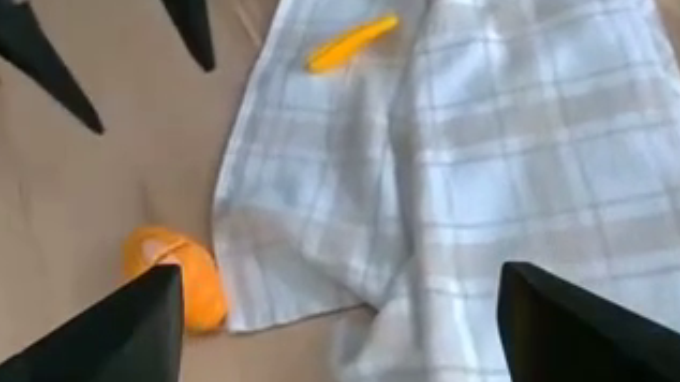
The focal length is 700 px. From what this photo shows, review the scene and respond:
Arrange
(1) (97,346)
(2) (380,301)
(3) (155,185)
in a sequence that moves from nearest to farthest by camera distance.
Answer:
(1) (97,346) < (2) (380,301) < (3) (155,185)

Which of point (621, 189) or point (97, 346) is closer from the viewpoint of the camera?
point (97, 346)

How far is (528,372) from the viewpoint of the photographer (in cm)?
9.8

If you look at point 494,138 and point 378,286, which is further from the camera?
point 494,138

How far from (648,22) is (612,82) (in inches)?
2.07

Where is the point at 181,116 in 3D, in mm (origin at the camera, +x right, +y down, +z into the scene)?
(-106, -49, 457)

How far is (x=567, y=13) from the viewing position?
1.405 feet

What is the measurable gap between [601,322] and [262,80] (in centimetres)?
39.1

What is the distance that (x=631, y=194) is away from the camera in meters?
0.37

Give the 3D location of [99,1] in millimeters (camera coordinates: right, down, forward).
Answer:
(-185, -146, 516)

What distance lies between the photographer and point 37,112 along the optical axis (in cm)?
47.1

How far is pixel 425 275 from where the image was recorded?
1.180ft

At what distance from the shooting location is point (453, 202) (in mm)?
388

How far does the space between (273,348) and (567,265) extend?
0.16 m

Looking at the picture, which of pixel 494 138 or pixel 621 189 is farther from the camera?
pixel 494 138

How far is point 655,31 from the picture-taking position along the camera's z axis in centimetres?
42.4

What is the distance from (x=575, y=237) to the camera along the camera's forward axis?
1.213 feet

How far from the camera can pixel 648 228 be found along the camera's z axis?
36.2 centimetres

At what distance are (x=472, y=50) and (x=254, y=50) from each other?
0.487 feet

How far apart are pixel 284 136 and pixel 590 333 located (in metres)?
0.36

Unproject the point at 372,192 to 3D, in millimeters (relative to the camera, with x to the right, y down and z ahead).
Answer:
(18, 0, 404)

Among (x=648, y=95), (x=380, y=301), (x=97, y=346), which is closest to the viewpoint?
(x=97, y=346)

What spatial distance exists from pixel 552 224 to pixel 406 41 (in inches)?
5.94
